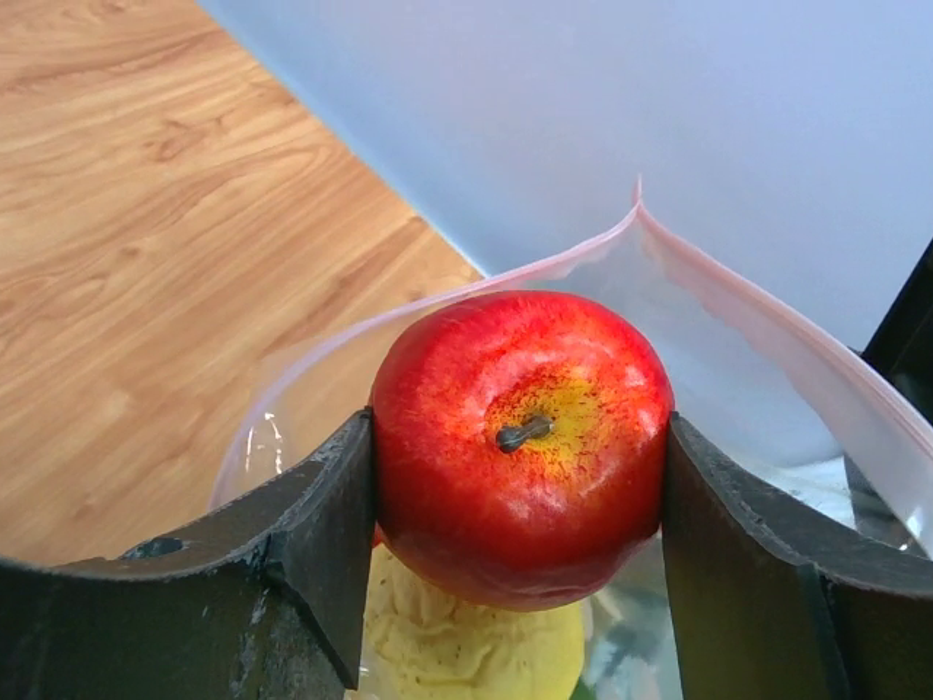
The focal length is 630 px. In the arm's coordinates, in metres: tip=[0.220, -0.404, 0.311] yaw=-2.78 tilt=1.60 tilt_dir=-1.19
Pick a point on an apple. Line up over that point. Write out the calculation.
Apple: at (524, 438)
Going straight down, the gripper lands at: (525, 429)
Error right in the image ~ -0.014 m
Error up in the image ~ -0.017 m
Image right, in the arm's axes = (cos(yaw), sin(yaw)) = (cos(-2.78), sin(-2.78)) = (-0.935, -0.354)
Image up, in the arm's axes = (-sin(yaw), cos(yaw)) = (0.354, -0.935)
Move = error right * image right + error up * image up = -0.014 * (-0.935, -0.354) + (-0.017) * (0.354, -0.935) = (0.007, 0.021) m
Target = tip + move = (0.220, -0.404) + (0.007, 0.021) = (0.227, -0.383) m
Distance to move = sqrt(0.007**2 + 0.021**2) = 0.022 m
Lined up before moving (within 0.02 m)? 0.022 >= 0.02, so no
